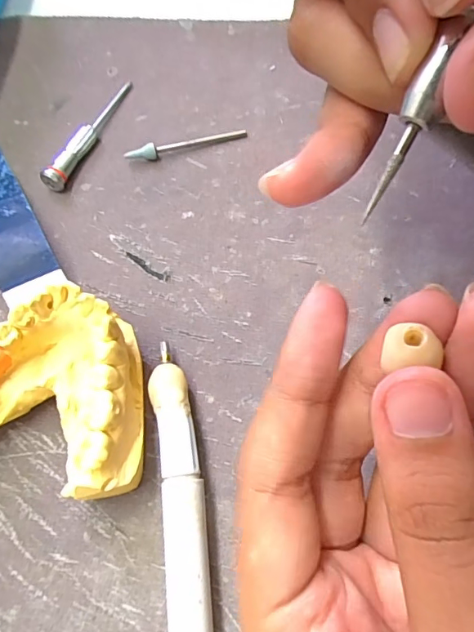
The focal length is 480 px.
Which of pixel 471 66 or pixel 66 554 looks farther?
pixel 66 554

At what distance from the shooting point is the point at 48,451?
15.0 centimetres

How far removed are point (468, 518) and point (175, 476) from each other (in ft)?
0.267

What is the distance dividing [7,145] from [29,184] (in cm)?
2.3

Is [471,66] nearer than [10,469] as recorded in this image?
Yes

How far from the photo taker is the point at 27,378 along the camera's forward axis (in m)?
0.147

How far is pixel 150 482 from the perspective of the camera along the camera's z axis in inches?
5.77

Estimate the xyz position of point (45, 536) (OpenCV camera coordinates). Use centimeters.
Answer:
(-5.7, 6.5, 14.1)

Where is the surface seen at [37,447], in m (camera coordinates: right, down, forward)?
(-0.063, 0.041, 0.151)

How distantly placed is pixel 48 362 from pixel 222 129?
0.117m

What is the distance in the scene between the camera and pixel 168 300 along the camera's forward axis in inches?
6.67

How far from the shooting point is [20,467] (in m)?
0.149

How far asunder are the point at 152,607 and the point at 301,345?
0.091 metres

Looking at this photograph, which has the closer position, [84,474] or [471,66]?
[471,66]

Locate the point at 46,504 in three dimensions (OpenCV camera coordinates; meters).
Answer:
(-0.057, 0.057, 0.145)

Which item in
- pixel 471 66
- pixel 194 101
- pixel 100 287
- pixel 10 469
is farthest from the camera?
pixel 194 101

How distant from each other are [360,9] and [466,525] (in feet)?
0.294

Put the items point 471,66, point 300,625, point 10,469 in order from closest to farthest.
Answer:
point 471,66, point 300,625, point 10,469

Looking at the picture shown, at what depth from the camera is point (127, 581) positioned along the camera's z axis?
0.136 m

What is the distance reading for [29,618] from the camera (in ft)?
0.439

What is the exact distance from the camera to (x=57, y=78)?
0.210 metres

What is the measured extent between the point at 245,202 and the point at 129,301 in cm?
5.8

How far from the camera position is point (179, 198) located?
0.185 metres
